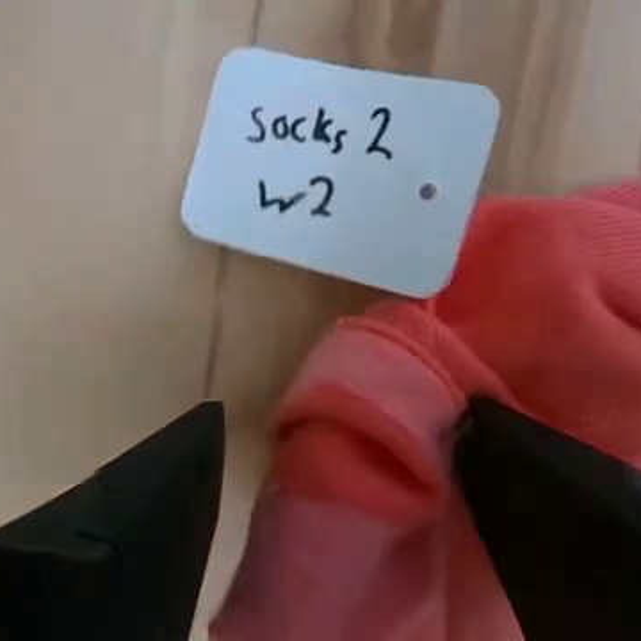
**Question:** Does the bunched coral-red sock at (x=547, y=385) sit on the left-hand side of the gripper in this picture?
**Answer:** no

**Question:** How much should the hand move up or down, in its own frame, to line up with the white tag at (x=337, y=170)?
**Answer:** up by 1.8 in

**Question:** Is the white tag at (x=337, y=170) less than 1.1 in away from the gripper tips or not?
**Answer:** no

